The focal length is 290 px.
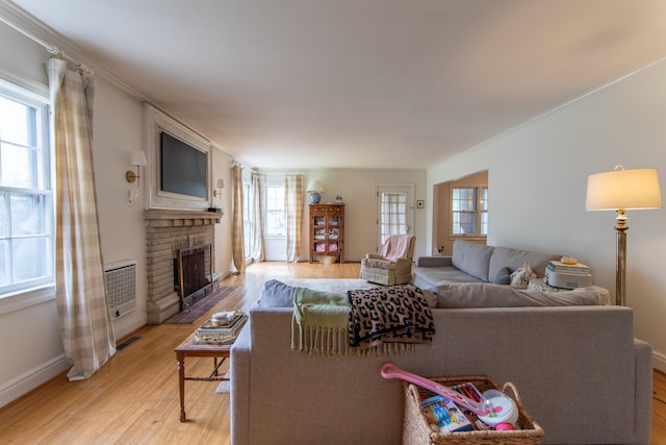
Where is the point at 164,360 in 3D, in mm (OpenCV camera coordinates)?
(-1402, 1146, 2416)

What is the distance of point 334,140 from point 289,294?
336 cm

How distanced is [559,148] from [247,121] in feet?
11.7

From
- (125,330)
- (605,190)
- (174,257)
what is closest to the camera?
(605,190)

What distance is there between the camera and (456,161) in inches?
225

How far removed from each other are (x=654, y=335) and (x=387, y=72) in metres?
2.99

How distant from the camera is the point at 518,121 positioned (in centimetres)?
360

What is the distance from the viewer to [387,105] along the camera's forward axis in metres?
3.06

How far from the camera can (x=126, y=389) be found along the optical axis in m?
2.02

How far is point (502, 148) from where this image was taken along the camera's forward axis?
418 centimetres

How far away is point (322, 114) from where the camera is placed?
3.31 m

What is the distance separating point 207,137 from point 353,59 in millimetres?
3041

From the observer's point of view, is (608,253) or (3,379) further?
(608,253)

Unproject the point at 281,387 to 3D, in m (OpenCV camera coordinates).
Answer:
(-0.25, 0.80, 1.41)

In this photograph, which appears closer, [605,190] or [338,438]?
[338,438]

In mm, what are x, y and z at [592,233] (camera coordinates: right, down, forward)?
(2462, 109, 2746)

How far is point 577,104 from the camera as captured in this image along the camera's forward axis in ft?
9.55

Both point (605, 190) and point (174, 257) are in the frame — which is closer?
point (605, 190)

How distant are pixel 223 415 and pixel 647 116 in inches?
150

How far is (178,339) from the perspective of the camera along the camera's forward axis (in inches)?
111

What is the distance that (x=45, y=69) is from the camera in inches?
79.8

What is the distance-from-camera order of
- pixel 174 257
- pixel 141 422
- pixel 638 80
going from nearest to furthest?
1. pixel 141 422
2. pixel 638 80
3. pixel 174 257

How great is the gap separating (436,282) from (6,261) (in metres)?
3.75
